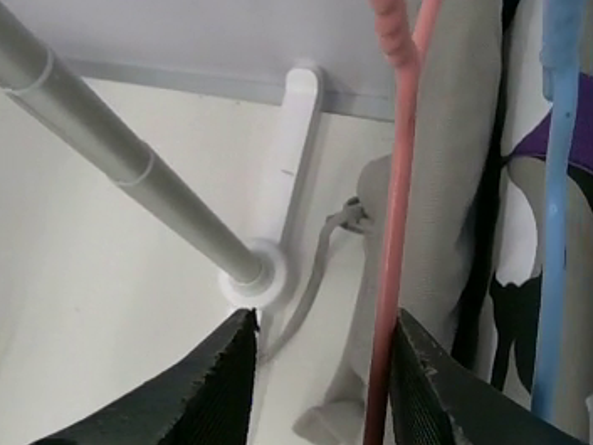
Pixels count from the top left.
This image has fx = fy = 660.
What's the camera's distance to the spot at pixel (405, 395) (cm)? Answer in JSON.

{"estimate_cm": 11.5}

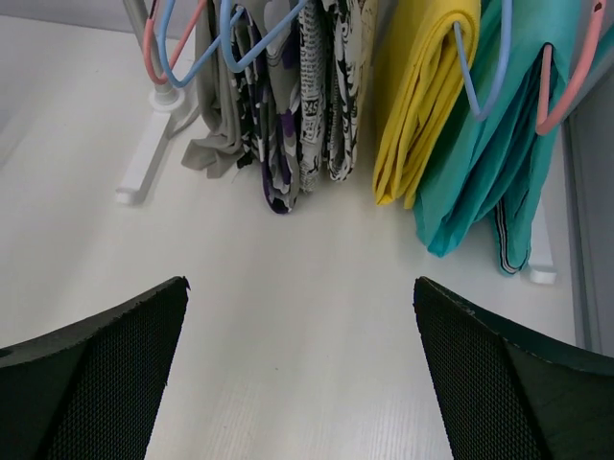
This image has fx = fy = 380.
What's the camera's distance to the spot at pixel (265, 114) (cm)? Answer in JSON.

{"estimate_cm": 38.4}

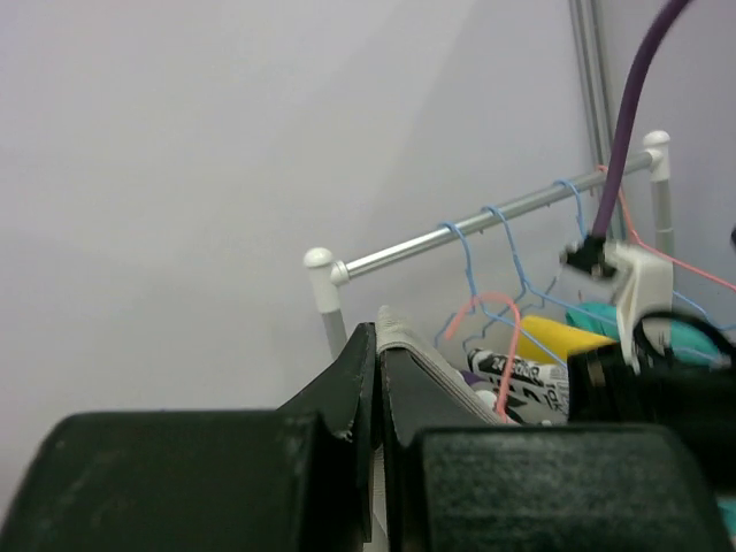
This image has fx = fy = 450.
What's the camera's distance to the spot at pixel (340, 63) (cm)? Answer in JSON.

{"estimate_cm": 59.3}

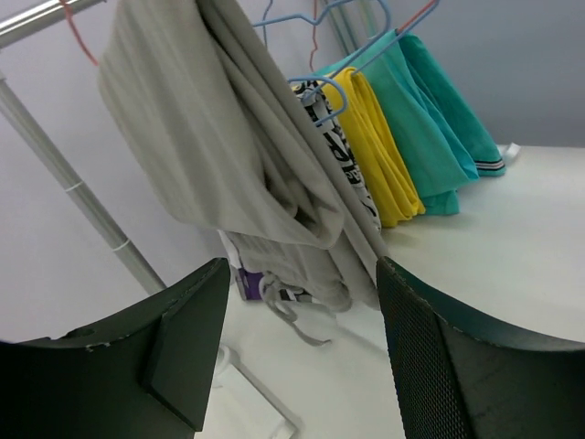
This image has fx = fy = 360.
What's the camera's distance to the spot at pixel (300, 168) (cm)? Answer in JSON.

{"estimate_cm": 22.6}

